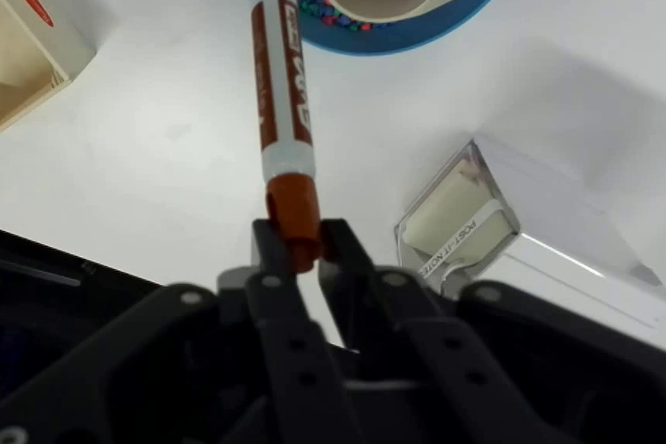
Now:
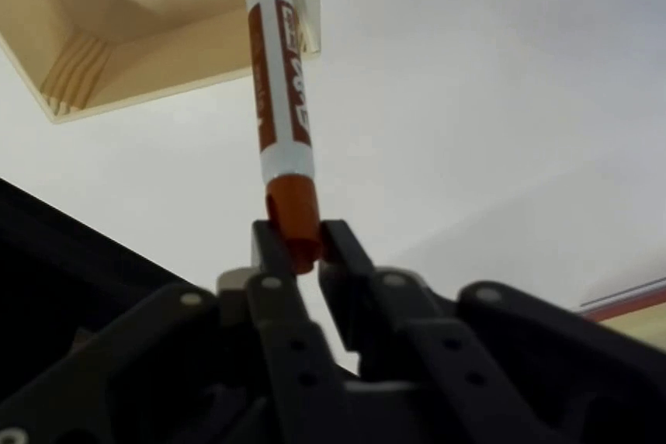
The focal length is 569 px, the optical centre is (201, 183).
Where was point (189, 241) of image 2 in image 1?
[121, 242]
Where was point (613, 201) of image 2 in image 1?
[355, 115]
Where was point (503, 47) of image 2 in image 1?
[210, 40]
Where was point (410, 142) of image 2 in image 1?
[204, 118]
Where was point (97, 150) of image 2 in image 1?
[35, 189]
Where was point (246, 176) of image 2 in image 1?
[127, 178]
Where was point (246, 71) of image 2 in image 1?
[44, 93]
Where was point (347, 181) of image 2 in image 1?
[187, 159]
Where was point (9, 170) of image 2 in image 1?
out of view
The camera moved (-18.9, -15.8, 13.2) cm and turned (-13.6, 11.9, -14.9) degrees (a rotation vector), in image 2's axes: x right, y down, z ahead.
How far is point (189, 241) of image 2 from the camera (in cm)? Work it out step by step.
Same point in image 1: (121, 242)
Lens distortion: small
Corrected for the turn = (121, 242) rotated by (13.6, -11.9, 14.9) degrees = (-1, 67)
Shift in x = -1 - 189 = -190 px
Pixels from centre = -1 - 201 = -202 px
Depth = (focal length · move right - pixels from centre · move ahead) / shift = (569 · (-18.9) - (-202) · 13.2) / (-190) = (-10754.1 - (-2666.4)) / (-190) = -8087.7 / (-190) = 42.6 cm
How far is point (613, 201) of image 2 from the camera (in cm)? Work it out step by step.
Same point in image 1: (355, 115)
Lens distortion: small
Corrected for the turn = (355, 115) rotated by (13.6, -11.9, 14.9) degrees = (269, 6)
Shift in x = 269 - 613 = -344 px
Pixels from centre = 269 - 201 = 68 px
Depth = (focal length · move right - pixels from centre · move ahead) / shift = (569 · (-18.9) - 68 · 13.2) / (-344) = (-10754.1 - 897.6) / (-344) = -11651.7 / (-344) = 33.9 cm
